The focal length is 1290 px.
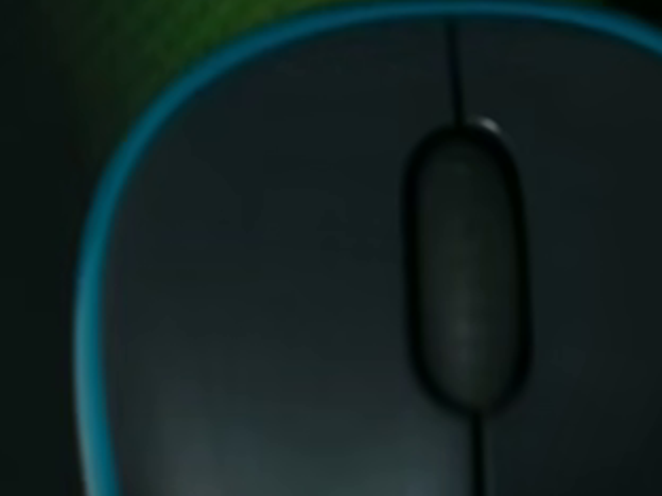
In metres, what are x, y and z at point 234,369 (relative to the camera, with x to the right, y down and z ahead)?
(-0.007, 0.009, 0.094)

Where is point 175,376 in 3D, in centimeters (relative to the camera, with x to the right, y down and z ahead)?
(-1.1, 0.9, 9.4)

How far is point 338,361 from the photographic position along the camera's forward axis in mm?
94

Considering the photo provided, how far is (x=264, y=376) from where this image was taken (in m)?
0.094

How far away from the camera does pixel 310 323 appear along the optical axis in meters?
0.094

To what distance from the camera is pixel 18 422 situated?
212 millimetres

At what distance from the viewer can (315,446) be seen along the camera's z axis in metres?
0.092

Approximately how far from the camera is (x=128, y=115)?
20.1 cm

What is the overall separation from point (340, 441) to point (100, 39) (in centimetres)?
12.1

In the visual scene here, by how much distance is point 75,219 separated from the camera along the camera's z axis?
205 millimetres

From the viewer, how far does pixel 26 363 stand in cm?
21.0

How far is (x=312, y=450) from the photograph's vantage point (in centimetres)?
9.2

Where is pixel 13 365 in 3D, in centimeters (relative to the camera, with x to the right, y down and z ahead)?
(-5.1, 1.9, 21.0)

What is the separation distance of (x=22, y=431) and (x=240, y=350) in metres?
0.128

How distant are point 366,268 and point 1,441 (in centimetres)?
13.4
